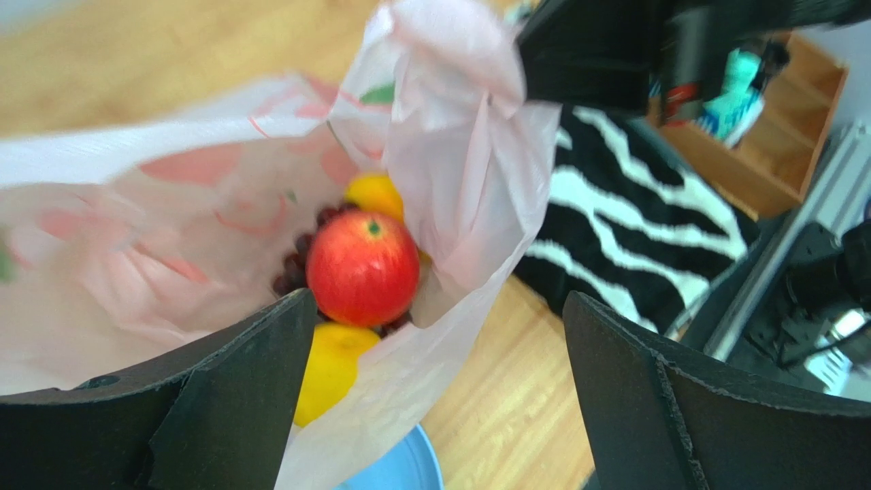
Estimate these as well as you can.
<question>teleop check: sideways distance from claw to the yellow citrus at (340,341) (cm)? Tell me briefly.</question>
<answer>Best guess: 6.7 cm to the left.</answer>
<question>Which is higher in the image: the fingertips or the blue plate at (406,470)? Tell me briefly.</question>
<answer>The fingertips are higher in the image.</answer>
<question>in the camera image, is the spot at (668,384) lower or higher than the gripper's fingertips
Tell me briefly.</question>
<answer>The spot at (668,384) is lower in the camera image.</answer>
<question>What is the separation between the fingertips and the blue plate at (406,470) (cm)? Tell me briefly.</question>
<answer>The gap is 27.0 cm.</answer>
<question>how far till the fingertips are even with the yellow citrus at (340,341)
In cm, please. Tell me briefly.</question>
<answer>6.0 cm or so.</answer>
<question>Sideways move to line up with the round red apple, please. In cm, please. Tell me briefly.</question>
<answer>Approximately 5.1 cm to the left.</answer>
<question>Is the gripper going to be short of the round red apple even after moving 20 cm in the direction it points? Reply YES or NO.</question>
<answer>NO.</answer>
